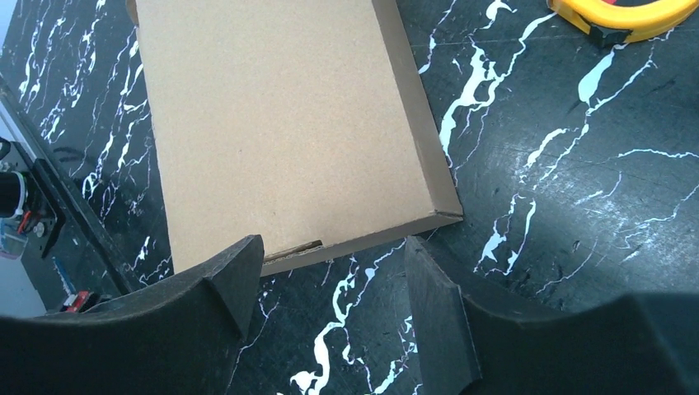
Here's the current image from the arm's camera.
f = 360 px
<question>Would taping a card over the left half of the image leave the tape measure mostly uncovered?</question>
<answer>yes</answer>
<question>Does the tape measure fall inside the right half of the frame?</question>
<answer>yes</answer>
